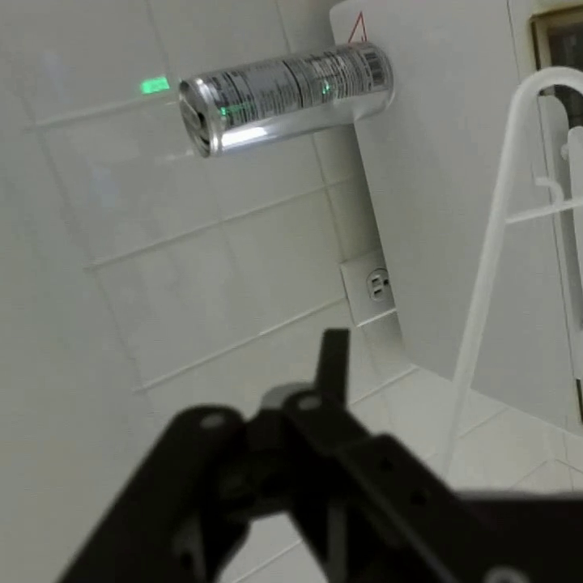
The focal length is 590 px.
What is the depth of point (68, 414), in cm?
49.7
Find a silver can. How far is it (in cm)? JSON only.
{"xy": [273, 100], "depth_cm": 42.0}
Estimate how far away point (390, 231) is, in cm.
56.1
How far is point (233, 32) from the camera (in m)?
0.516
